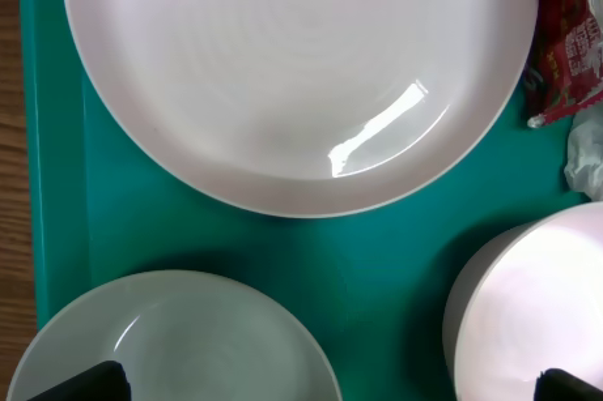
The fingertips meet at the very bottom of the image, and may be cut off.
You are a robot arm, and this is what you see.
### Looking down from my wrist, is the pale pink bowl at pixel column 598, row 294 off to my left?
Nope.

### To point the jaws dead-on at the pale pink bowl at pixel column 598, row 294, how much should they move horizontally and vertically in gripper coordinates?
To line the gripper up with the pale pink bowl at pixel column 598, row 294 in its own frame, it should move 12.9 centimeters right and 4.3 centimeters down.

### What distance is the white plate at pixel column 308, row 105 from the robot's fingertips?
Around 13.0 centimeters to the white plate at pixel column 308, row 105.

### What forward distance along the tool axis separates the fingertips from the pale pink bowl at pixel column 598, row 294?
10.1 centimeters ahead.

